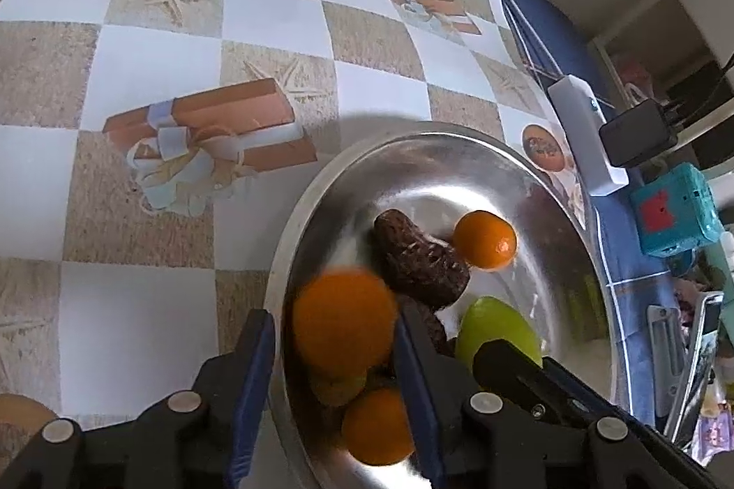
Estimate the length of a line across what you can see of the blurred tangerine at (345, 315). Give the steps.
True size ≈ 4.1 cm
Edges: (345, 268), (345, 379)
Size in pixels = 379 - 268 = 111 px
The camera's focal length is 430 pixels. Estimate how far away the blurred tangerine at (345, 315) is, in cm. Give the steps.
Distance = focal length × true size / size in pixels = 430 × 4.1 / 111 = 15.9 cm
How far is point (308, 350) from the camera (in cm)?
14.5
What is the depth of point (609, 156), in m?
0.32
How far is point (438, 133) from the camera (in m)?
0.22
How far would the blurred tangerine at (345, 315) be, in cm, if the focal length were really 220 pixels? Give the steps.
Distance = focal length × true size / size in pixels = 220 × 4.1 / 111 = 8.1 cm
